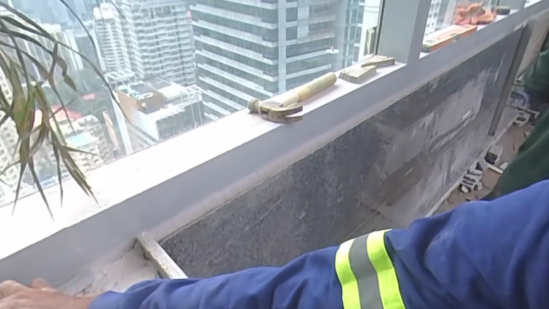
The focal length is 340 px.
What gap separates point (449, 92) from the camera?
1236mm

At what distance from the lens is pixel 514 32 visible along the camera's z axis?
1622mm

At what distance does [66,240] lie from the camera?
0.51 meters

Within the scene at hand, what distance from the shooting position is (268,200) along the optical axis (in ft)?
2.35

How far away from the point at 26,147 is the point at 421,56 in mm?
1065

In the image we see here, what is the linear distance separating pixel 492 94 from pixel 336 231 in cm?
132.9

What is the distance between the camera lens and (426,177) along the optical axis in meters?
1.48

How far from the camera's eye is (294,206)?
80.0cm

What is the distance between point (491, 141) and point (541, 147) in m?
1.51

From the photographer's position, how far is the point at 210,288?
373mm

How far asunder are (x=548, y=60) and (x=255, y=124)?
2.401 ft

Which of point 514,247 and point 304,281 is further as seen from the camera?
point 304,281

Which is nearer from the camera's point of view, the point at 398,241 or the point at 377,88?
the point at 398,241

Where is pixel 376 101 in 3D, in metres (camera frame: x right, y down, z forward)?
(0.305, -0.156, 1.005)

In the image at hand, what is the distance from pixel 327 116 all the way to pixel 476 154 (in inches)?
66.00

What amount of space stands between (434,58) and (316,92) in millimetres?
567

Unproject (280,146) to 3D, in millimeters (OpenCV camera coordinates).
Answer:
(14, -17, 761)

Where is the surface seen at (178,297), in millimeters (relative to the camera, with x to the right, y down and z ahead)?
(-102, 153, 378)

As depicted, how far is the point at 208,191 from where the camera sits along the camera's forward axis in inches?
26.23

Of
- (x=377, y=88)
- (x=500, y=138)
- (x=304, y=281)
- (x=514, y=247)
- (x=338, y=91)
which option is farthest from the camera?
(x=500, y=138)

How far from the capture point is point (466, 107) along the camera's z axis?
1495 millimetres

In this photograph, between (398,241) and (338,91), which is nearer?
(398,241)

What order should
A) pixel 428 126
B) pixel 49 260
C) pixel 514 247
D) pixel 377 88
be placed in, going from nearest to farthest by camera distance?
pixel 514 247 → pixel 49 260 → pixel 377 88 → pixel 428 126
